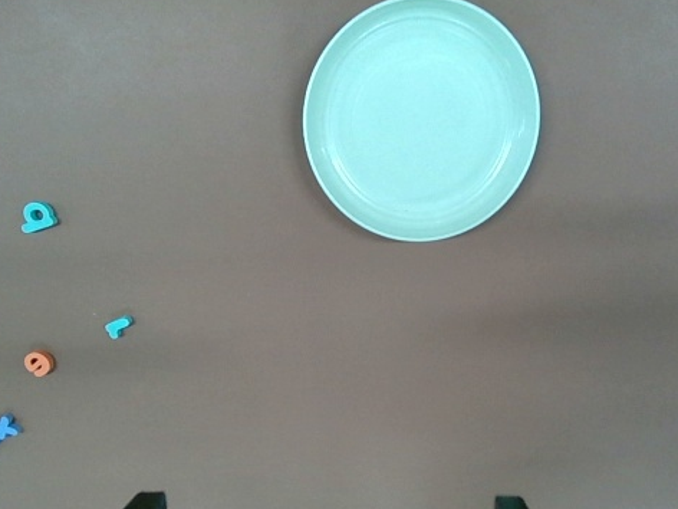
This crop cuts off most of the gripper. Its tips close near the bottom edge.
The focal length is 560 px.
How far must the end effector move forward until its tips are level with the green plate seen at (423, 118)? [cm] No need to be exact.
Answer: 34
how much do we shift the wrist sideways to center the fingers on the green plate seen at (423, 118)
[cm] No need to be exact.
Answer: right: 6
